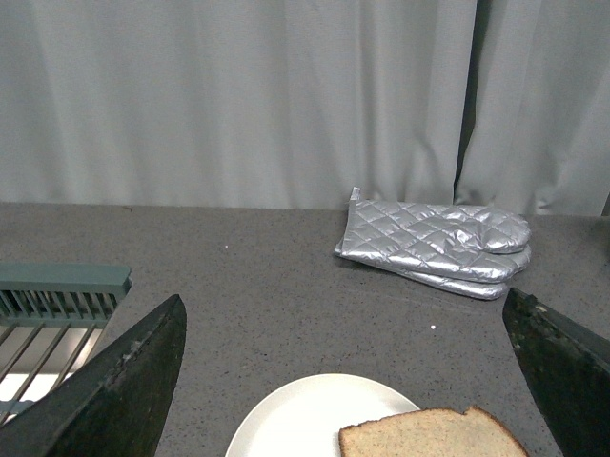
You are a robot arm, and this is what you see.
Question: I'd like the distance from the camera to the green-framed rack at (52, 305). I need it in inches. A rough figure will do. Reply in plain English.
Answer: The depth is 20in.

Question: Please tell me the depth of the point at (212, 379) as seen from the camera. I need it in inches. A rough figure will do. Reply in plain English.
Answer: Depth: 15in.

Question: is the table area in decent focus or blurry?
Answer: Decent focus, fairly sharp

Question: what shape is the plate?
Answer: Round

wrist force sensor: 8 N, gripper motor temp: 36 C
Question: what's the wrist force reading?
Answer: The wrist force sensor reads 8 N.

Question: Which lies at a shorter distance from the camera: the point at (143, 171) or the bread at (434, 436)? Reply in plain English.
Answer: Should be the bread at (434, 436).

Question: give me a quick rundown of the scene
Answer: A dark grey surface with a slice of brown bread on a white plate near the bottom, between two dark gripper fingers. A quilted silver item lies flat toward the back right, and a grey-green slatted rack sits at the left. A pale grey curtain hangs behind it all.

